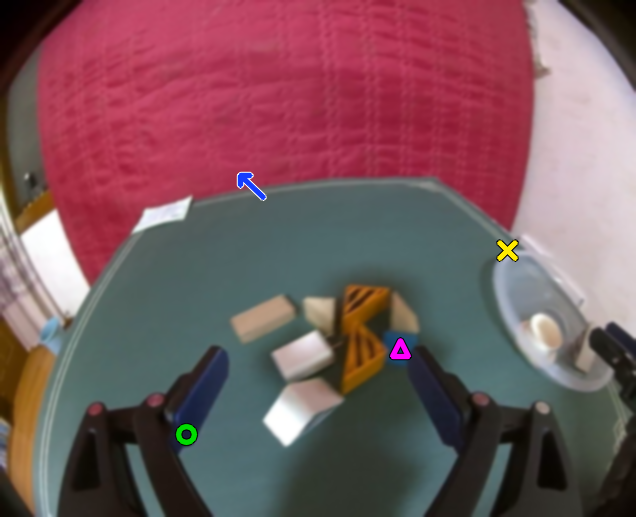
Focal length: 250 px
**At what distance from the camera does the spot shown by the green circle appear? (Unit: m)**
0.059

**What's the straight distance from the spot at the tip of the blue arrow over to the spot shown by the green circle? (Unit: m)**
0.544

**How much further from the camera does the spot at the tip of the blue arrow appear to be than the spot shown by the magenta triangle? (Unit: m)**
0.324

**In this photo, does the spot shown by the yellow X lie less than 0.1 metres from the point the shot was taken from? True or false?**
False.

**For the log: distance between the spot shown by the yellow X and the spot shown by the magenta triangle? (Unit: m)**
0.264

